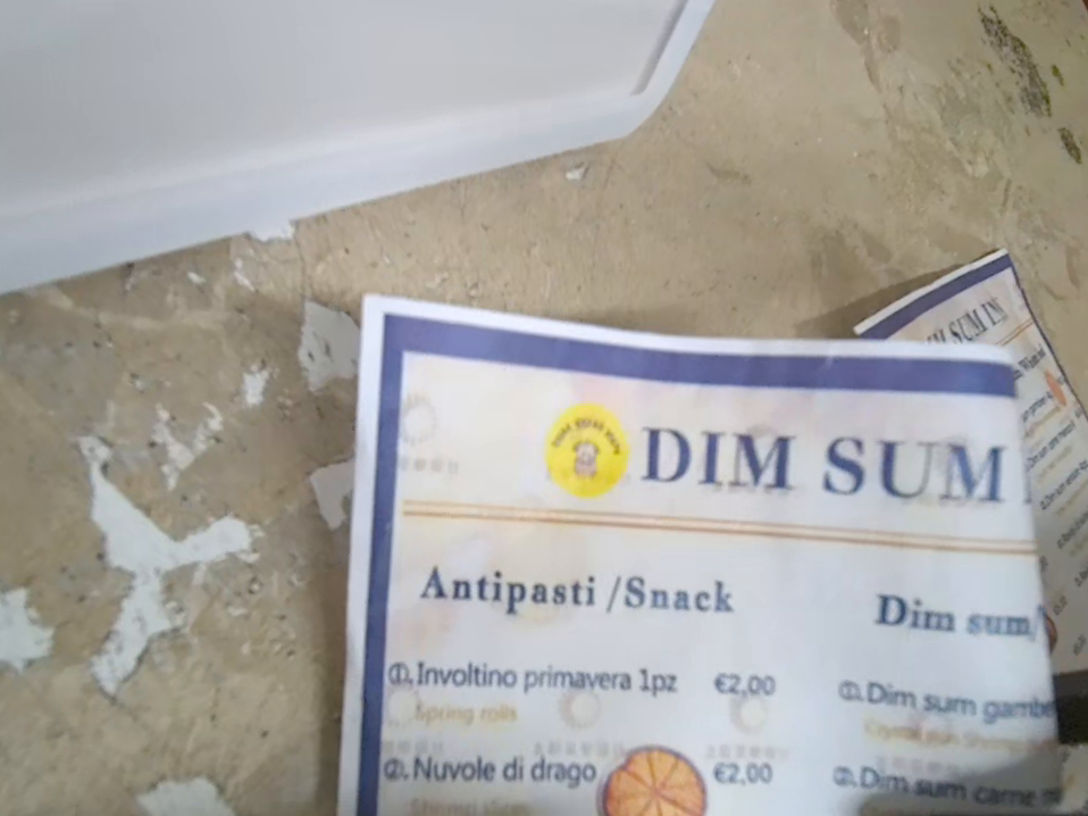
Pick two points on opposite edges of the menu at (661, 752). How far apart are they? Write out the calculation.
True size ≈ 10.9 cm
Edge pixels: (342, 752), (1055, 752)
Size in pixels = 1055 - 342 = 713 px
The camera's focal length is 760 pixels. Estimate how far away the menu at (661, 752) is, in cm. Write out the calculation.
Distance from the camera = focal length · true size / size in pixels = 760 · 10.9 / 713 = 11.6 cm
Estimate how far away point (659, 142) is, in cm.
19.4
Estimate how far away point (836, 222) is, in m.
0.23
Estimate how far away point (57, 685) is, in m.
0.10
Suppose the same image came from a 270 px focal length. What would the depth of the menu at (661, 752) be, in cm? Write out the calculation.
Distance from the camera = focal length · true size / size in pixels = 270 · 10.9 / 713 = 4.1 cm
